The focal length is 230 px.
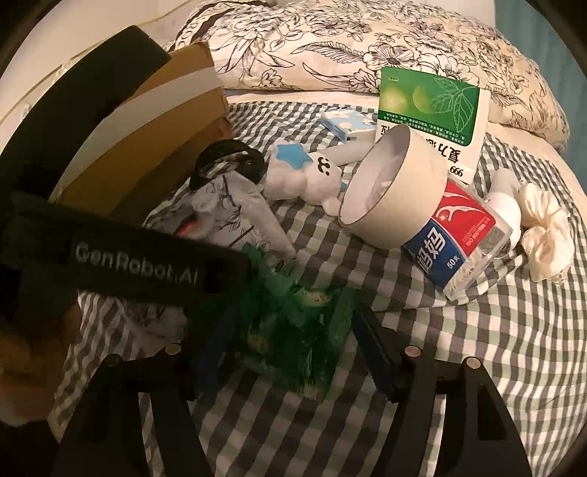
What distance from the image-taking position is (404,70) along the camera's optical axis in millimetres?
120

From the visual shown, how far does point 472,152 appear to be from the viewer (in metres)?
0.115

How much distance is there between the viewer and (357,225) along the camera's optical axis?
126 millimetres

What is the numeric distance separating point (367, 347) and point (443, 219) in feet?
0.249

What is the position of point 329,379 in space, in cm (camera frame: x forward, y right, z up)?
(10.4, 1.9, -7.0)

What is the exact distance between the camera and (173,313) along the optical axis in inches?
4.03

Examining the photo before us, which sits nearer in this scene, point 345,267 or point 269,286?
point 269,286

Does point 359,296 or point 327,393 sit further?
point 359,296

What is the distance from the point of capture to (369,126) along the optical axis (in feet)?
0.738

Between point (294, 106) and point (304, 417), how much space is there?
1.304 ft

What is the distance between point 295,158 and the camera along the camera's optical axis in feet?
0.513

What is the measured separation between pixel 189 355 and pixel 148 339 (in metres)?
0.051

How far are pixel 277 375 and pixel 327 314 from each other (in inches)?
1.69

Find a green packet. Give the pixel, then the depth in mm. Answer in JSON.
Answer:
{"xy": [293, 330], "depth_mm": 107}

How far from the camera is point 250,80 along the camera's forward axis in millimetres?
382

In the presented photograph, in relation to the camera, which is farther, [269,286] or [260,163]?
[260,163]

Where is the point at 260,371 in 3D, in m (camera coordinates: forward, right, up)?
(0.111, -0.018, -0.069)

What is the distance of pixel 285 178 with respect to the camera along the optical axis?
0.155 metres
